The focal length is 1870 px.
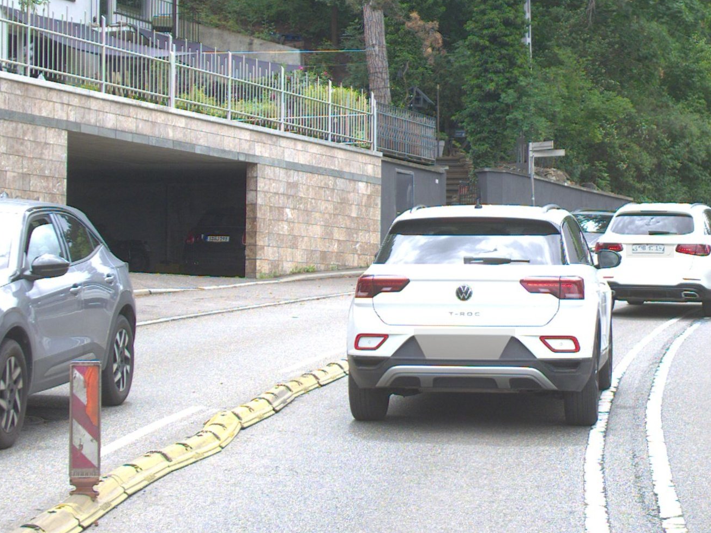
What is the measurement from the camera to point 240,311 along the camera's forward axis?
25994 mm

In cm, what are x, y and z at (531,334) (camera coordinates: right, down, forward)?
(116, 45, 1227)

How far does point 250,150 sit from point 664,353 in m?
15.5

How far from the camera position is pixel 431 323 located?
40.6 ft

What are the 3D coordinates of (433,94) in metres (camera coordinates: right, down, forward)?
(1.98, -4.36, 47.54)

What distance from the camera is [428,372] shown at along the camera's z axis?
12.3 meters

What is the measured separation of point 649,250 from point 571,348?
46.7ft

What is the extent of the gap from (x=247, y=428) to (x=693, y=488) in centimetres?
342

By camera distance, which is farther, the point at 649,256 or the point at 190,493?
the point at 649,256

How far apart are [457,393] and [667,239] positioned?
14.1 m

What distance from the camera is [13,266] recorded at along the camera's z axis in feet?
40.8

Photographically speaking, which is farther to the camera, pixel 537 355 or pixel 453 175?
pixel 453 175

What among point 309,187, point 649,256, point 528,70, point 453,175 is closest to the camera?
point 649,256

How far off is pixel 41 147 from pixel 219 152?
18.0 feet

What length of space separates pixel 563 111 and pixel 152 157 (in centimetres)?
1427

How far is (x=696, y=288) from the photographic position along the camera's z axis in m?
25.8

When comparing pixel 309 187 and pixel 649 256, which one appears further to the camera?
pixel 309 187

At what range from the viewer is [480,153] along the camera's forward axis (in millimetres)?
50191

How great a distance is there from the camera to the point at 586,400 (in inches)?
492

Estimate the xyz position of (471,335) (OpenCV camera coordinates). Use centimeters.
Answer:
(76, 45, 1224)

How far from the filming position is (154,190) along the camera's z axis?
42.6 meters

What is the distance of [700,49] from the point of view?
64.7 meters

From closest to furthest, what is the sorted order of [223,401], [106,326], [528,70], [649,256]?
[106,326], [223,401], [649,256], [528,70]
